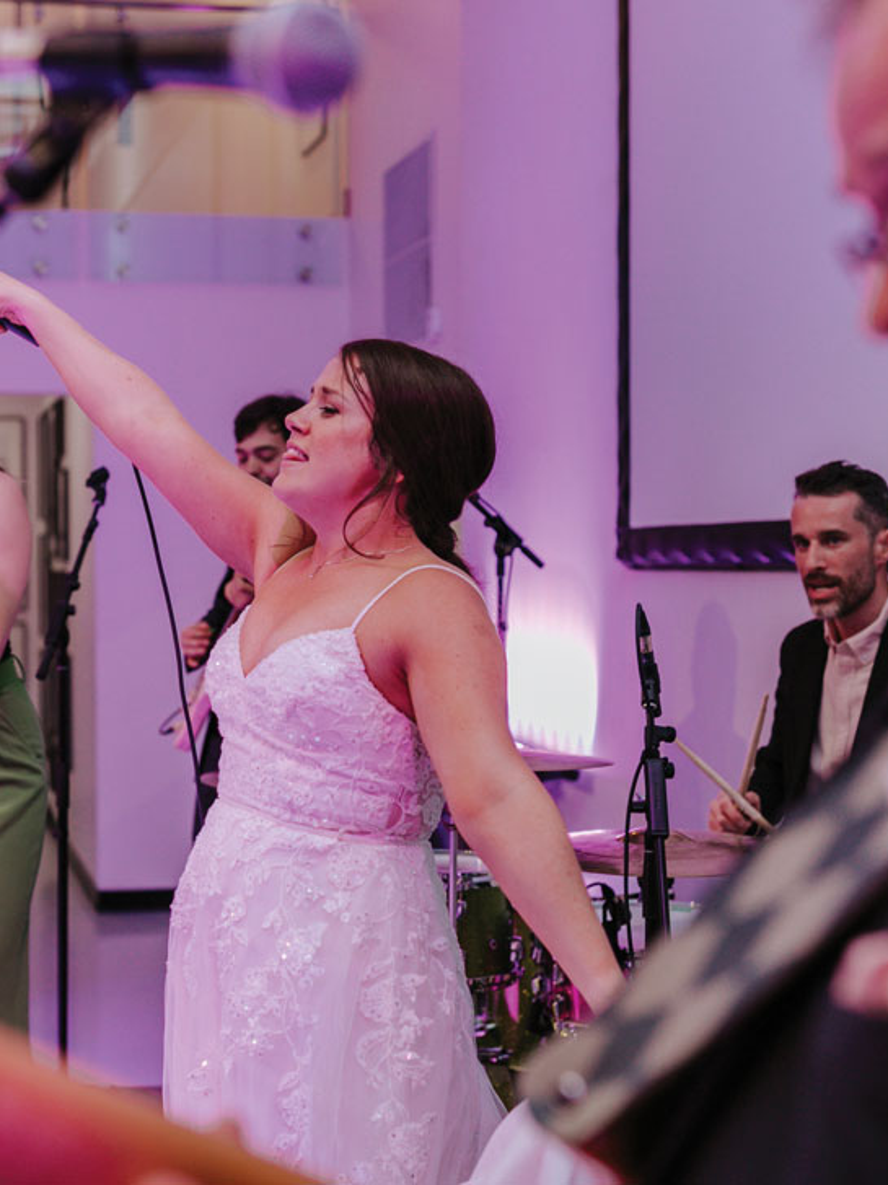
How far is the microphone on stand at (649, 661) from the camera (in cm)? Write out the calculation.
Opposite edges: (641, 604), (652, 719)
Physical size ≈ 19.3 cm
Size in pixels = √((652 − 641)² + (719 − 604)²) = 116 px
Focal length ≈ 1530 px
Distance = focal length × physical size / size in pixels = 1530 × 19.3 / 116 = 254.6 cm
